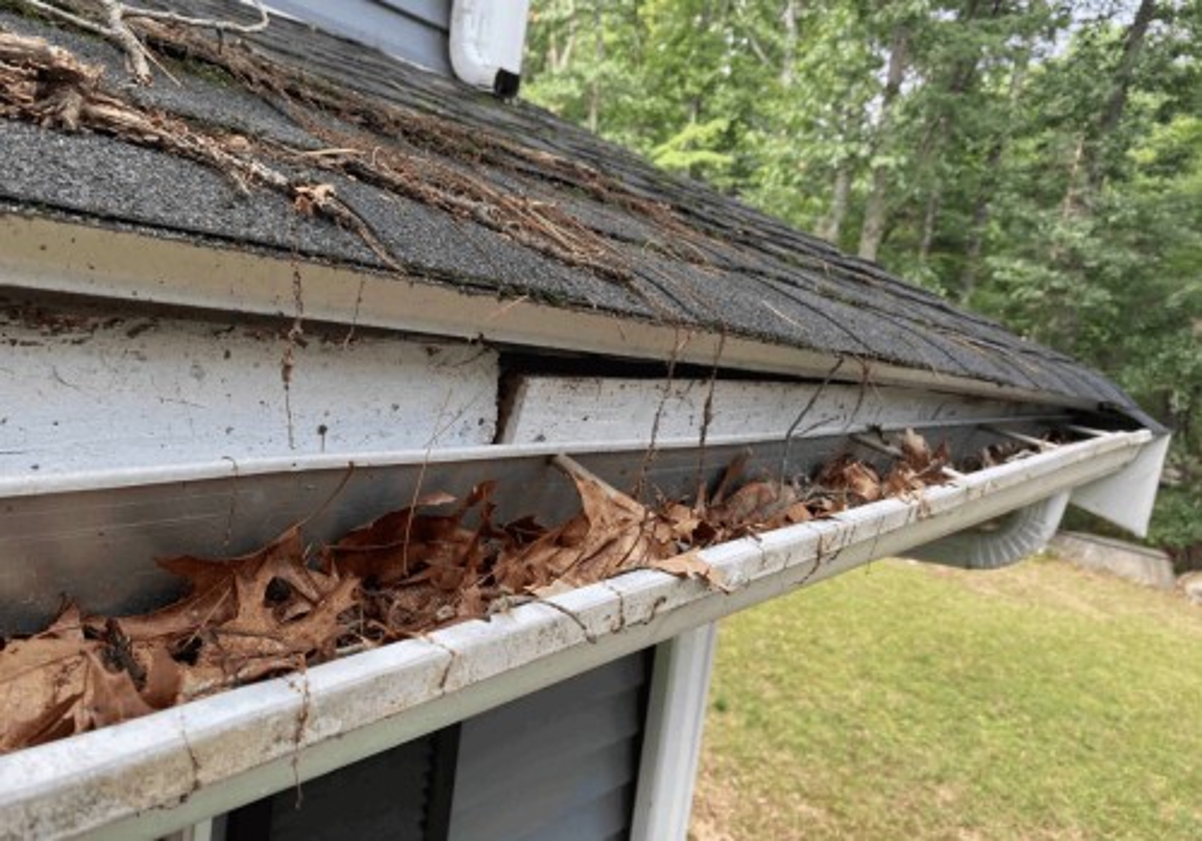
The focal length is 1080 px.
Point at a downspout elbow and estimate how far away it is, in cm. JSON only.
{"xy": [998, 539], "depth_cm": 109.2}
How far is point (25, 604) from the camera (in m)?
0.42
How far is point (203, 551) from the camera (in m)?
0.45
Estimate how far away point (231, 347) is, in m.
0.46
